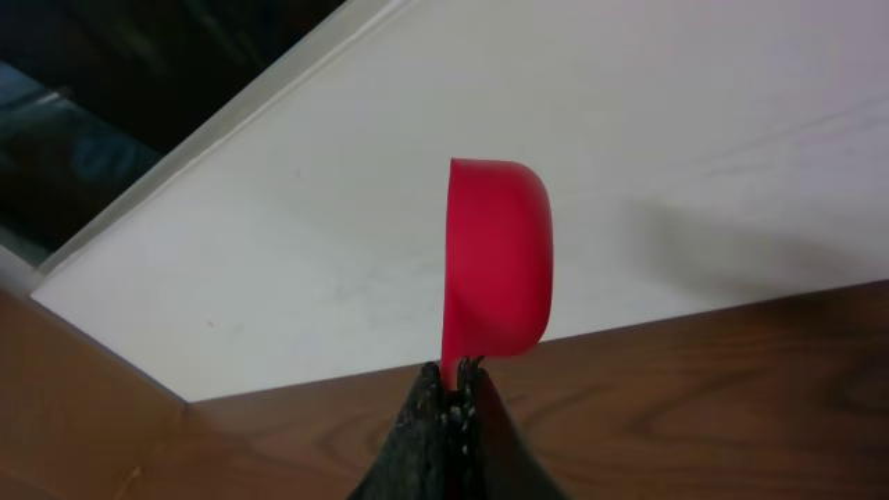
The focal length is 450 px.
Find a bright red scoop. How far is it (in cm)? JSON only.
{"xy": [497, 275], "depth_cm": 9.7}
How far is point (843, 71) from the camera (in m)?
0.265
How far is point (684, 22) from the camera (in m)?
0.269
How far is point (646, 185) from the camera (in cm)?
34.5
